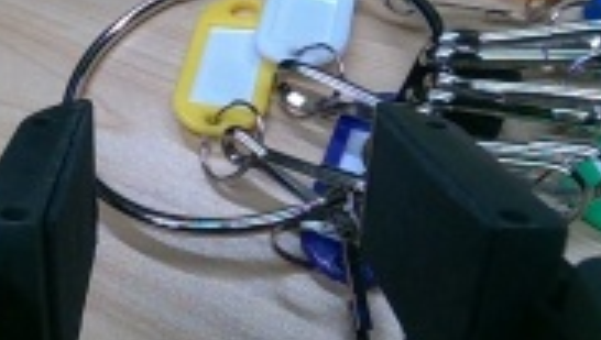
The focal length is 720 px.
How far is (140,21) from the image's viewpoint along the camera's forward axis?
185 mm

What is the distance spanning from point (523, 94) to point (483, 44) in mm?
14

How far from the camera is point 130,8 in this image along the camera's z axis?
189mm

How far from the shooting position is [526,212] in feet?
0.255

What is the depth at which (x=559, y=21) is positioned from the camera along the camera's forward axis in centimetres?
17.7

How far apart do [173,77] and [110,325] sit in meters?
0.065

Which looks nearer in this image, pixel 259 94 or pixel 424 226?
pixel 424 226

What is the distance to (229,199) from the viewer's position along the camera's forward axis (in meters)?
0.152

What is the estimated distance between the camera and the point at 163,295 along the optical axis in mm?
139

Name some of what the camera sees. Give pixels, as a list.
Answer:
- ring [127, 18]

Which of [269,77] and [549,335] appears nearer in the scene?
[549,335]

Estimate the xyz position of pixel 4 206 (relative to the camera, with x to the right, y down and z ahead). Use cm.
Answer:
(-3.1, 0.4, 7.1)

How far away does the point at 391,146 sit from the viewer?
9.6cm

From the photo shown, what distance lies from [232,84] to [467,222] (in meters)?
0.096

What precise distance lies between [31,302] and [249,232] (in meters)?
0.075

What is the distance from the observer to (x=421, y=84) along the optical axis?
157mm

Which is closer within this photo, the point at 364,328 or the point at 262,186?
the point at 364,328

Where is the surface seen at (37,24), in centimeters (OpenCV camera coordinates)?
(-7.1, -4.0, 18.6)
